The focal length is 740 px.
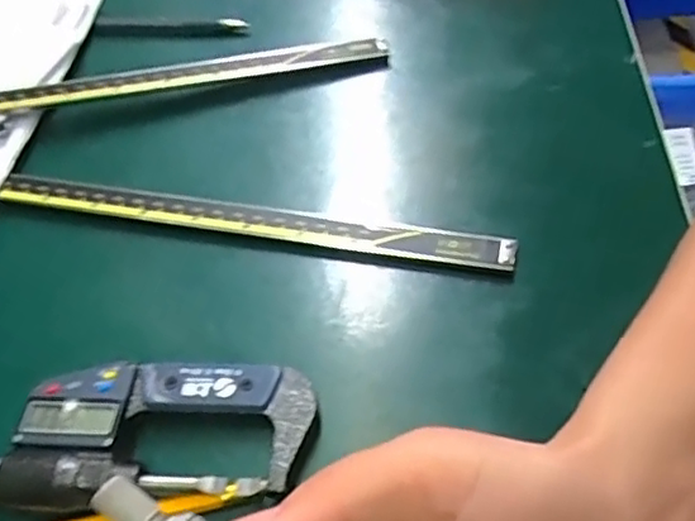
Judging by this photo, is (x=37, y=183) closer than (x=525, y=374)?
No

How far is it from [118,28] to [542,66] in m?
0.24

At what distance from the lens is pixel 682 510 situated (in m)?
0.20

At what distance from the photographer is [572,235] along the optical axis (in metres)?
0.33

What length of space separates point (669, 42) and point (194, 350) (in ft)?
4.29

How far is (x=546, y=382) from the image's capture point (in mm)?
289

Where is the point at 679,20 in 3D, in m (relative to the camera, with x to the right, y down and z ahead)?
(0.608, -0.440, 1.324)

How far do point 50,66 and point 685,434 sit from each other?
0.35 metres

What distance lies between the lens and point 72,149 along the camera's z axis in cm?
38.3

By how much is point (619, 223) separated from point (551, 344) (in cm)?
7.1

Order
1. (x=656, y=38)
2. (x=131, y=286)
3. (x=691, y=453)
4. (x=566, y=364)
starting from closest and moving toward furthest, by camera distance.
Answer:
(x=691, y=453)
(x=566, y=364)
(x=131, y=286)
(x=656, y=38)

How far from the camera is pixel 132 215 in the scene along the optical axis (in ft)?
1.15

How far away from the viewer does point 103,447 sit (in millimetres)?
274

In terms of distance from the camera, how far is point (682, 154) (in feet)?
2.69

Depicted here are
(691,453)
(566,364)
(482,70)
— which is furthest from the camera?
(482,70)

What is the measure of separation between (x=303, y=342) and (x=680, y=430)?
6.14 inches

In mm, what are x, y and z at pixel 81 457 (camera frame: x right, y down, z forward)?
(-97, 72, 274)

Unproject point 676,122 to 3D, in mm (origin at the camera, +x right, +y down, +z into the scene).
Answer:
(379, -160, 832)

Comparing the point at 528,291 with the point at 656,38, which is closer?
the point at 528,291

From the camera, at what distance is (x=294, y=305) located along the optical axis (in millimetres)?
318

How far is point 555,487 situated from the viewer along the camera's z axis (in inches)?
6.85

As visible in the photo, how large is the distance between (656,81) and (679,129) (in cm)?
6.7

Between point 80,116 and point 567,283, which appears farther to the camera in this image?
point 80,116
